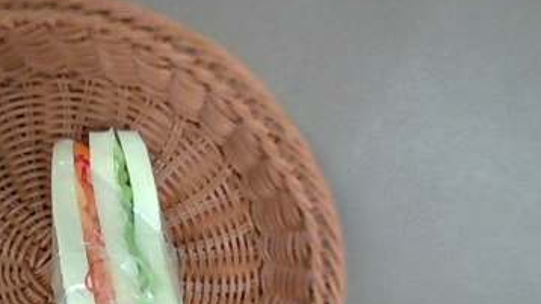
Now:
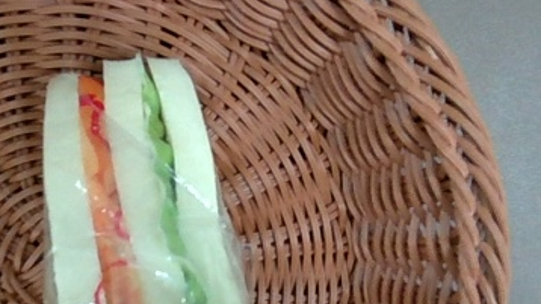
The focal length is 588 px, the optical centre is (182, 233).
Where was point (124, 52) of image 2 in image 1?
[103, 123]
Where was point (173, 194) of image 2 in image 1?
[132, 219]
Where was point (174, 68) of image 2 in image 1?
[134, 138]
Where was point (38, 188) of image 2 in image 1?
[46, 212]
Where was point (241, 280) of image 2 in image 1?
[173, 271]
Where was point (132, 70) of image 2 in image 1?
[107, 139]
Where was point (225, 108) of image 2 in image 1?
[170, 160]
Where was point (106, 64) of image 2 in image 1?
[91, 134]
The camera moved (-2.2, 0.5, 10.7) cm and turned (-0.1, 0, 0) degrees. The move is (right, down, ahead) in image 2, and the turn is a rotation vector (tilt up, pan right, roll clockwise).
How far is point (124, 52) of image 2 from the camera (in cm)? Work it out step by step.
In image 1: (103, 123)
Lens distortion: small
Without the rotation = (103, 123) rotated by (0.1, 0, 0) degrees = (103, 122)
Parallax in y = 122 − 52 = 70 px
Pixels from centre = 122 − 233 = -111 px
Depth = (focal length × move down − pixels from centre × move ahead) ÷ parallax = (588 × 0.5 − (-111) × 10.7) ÷ 70 = (294 − (-1187.7)) ÷ 70 = 1481.7 ÷ 70 = 21.2 cm
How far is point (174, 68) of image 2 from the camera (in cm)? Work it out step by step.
In image 1: (134, 138)
Lens distortion: small
Without the rotation = (134, 138) rotated by (0.1, 0, 0) degrees = (134, 137)
Parallax in y = 137 − 68 = 69 px
Pixels from centre = 137 − 233 = -96 px
Depth = (focal length × move down − pixels from centre × move ahead) ÷ parallax = (588 × 0.5 − (-96) × 10.7) ÷ 69 = (294 − (-1027.2)) ÷ 69 = 1321.2 ÷ 69 = 19.1 cm
